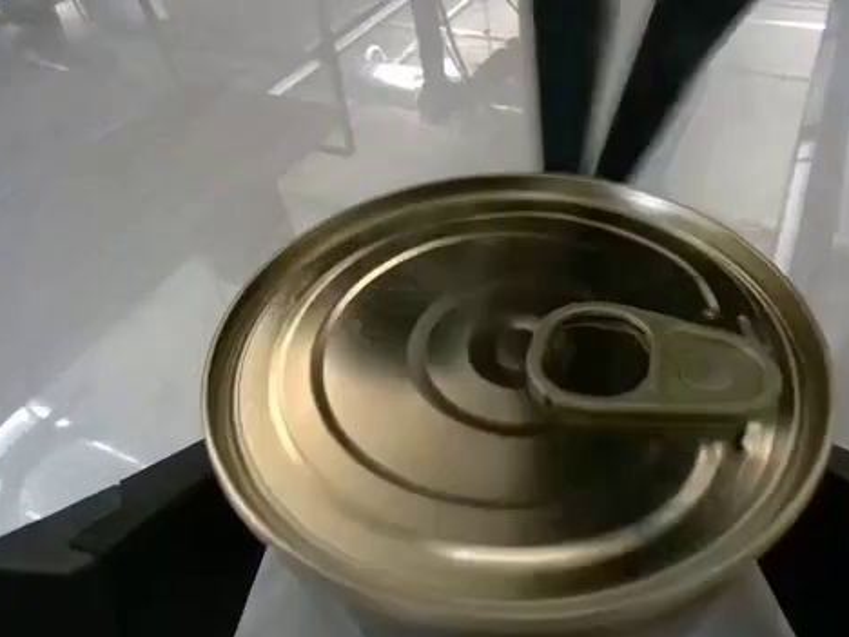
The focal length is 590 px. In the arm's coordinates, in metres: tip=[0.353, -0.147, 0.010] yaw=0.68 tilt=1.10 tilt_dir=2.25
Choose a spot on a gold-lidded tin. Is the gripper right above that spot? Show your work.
Gold-lidded tin: at (501, 509)
Going straight down, the gripper lands at: (505, 435)
Error right in the picture ≈ -0.004 m
Error up in the picture ≈ -0.025 m
Picture right, in the arm's axes = (cos(yaw), sin(yaw)) = (cos(0.68), sin(0.68)) = (0.778, 0.629)
Picture up, in the arm's axes = (-sin(yaw), cos(yaw)) = (-0.629, 0.778)
Move = error right * picture right + error up * picture up = -0.004 * (0.778, 0.629) + (-0.025) * (-0.629, 0.778) = (0.013, -0.022) m
Goal = tip + move = (0.353, -0.147) + (0.013, -0.022) = (0.366, -0.169) m
Length of the move = sqrt(0.013^2 + (-0.022)^2) = 0.026 m
Lined up (within 0.02 m)? 0.026 >= 0.02, so no
